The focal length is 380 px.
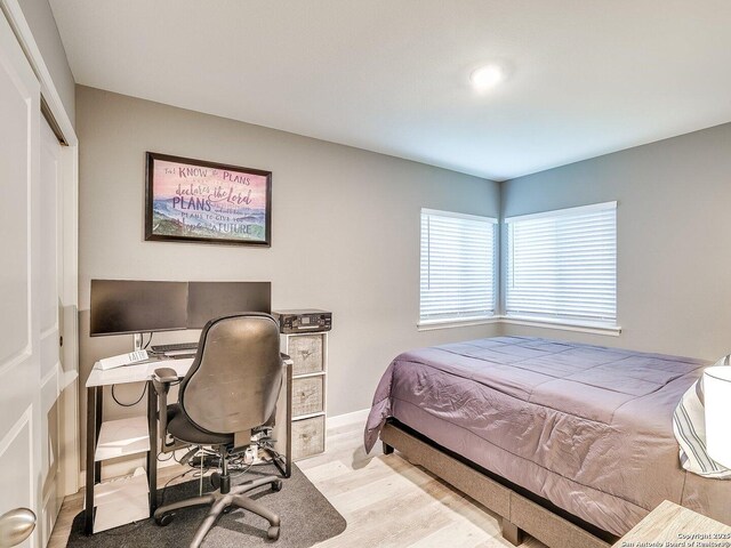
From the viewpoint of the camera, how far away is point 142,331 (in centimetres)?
236

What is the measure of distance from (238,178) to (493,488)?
2.64 metres

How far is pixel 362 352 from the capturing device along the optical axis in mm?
3574

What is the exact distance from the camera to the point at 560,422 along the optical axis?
70.9 inches

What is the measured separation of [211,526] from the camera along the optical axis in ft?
6.26

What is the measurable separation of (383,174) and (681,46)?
228 cm

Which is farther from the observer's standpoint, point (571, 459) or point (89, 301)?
point (89, 301)

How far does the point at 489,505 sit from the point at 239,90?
2.84m

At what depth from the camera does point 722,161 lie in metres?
2.92

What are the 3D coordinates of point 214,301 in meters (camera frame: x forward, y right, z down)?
(2.66, -1.05, 0.19)

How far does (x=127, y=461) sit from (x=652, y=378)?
3.27 meters

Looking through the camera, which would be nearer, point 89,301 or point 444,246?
point 89,301

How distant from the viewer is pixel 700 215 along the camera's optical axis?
3.04 meters

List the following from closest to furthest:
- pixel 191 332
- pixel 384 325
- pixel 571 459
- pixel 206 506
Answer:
pixel 571 459 < pixel 206 506 < pixel 191 332 < pixel 384 325

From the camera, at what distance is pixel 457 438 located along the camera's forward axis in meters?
2.23

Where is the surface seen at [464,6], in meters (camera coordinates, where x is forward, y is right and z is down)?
(1.69, 0.43, -1.18)

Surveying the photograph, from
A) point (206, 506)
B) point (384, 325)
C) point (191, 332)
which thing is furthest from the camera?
point (384, 325)

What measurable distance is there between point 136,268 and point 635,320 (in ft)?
13.3

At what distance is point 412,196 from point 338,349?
5.61ft

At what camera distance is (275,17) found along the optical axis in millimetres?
1774

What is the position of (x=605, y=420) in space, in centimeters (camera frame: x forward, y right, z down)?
(168, 105, 64)

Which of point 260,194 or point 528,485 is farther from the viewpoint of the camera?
point 260,194

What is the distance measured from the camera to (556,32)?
185 centimetres
